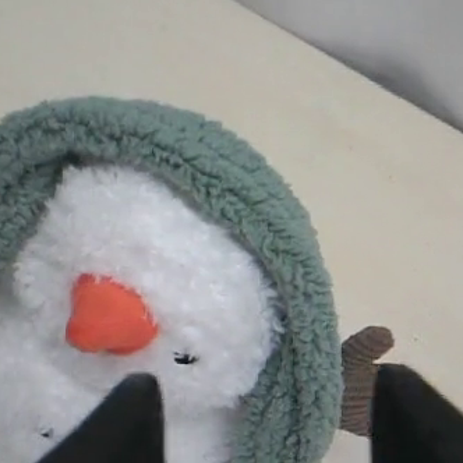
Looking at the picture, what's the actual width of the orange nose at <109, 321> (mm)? The orange nose at <109, 321>: about 26 mm.
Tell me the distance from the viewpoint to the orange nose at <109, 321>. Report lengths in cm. It's 20.7 cm away.
